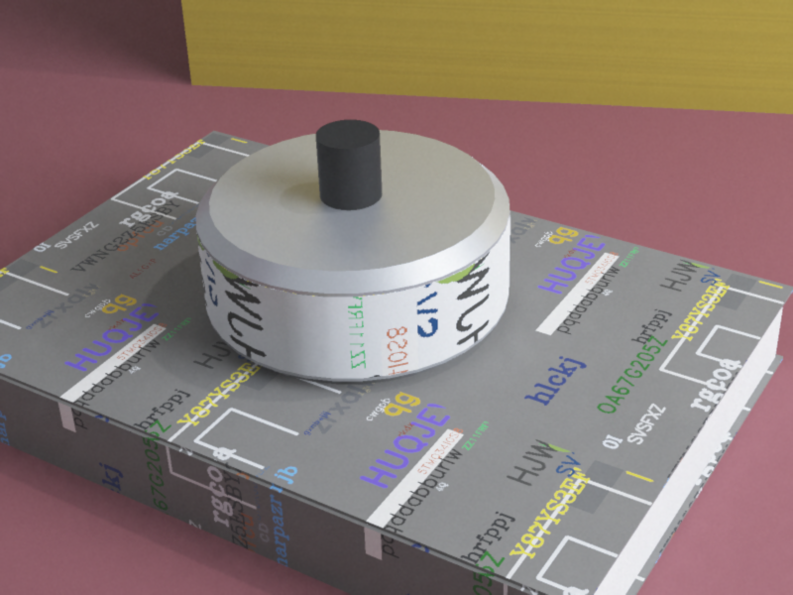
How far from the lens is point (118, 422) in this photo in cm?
34.7

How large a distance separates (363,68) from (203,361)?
8.73 inches

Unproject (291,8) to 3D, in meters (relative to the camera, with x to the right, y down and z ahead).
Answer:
(-0.042, -0.115, 0.546)

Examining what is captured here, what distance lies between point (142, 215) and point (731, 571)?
0.212m

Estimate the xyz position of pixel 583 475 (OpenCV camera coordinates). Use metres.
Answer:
(0.044, 0.042, 0.324)

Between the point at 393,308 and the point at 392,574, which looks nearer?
the point at 392,574

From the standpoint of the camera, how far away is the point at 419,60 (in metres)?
0.549

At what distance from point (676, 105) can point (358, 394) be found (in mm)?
245

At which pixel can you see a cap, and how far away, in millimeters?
[349,165], 354 millimeters

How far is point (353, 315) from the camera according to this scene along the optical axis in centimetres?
34.0

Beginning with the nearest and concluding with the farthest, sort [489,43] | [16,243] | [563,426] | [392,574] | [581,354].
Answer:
[392,574] → [563,426] → [581,354] → [16,243] → [489,43]

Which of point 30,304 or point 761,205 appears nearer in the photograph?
point 30,304

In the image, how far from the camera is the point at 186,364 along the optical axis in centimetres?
36.6

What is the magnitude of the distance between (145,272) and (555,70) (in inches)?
8.29

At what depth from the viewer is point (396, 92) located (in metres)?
0.559

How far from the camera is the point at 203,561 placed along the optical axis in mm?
340

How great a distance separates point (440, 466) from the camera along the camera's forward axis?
32.8 cm

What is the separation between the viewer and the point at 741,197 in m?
0.482
